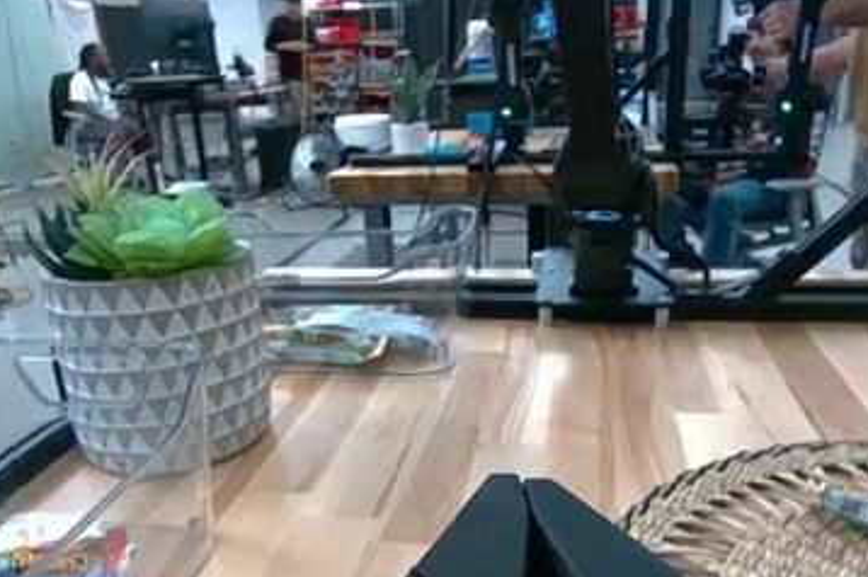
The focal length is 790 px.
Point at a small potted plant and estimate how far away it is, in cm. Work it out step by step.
Position in the image: (146, 263)
Edge pixels: (53, 331), (256, 283)
Size in pixels = √((256 − 53)² + (331 − 283)²) = 209 px
Actual size ≈ 12.3 cm
Distance = focal length × actual size ÷ size in pixels = 790 × 12.3 ÷ 209 = 46.5 cm
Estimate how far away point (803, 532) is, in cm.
40.4
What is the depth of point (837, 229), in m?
0.70
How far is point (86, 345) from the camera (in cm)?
46.5
